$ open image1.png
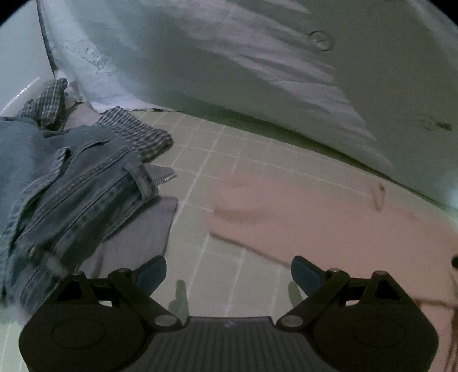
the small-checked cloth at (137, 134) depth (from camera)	28 cm
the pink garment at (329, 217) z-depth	24 cm
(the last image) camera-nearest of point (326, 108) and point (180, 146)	Point (326, 108)
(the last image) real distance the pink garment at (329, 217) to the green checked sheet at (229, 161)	15 cm
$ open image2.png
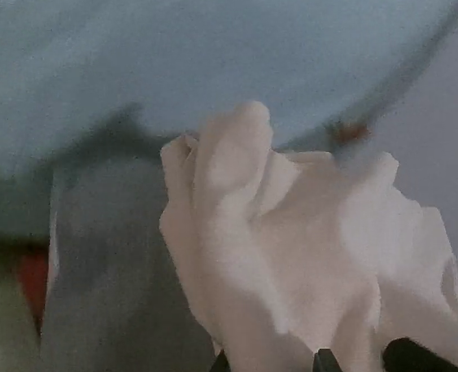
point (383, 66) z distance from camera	36 cm
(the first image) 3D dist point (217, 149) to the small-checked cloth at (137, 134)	12 cm
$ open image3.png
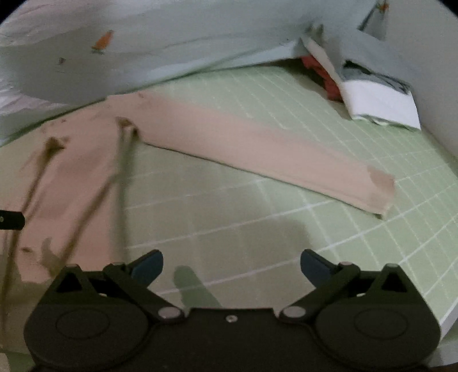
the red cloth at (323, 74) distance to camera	40 cm
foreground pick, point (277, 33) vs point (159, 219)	Point (159, 219)
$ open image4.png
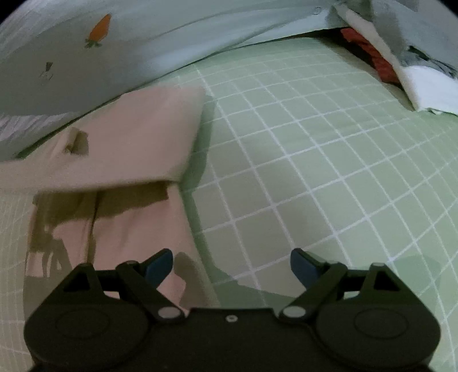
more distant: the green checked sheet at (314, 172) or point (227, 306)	The green checked sheet at (314, 172)
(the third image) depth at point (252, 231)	18 cm
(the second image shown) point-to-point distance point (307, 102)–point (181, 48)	14 cm
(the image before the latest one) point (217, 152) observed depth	26 cm
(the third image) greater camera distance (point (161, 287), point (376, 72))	Point (376, 72)
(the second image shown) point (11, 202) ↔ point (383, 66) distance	36 cm
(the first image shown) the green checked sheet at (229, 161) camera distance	28 cm
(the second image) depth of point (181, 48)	27 cm
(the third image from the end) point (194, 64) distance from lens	28 cm
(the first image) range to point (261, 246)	21 cm
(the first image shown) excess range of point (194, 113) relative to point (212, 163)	7 cm
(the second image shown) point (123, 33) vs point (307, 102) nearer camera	Point (123, 33)
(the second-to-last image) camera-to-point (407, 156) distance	27 cm
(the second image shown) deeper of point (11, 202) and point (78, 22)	Point (11, 202)
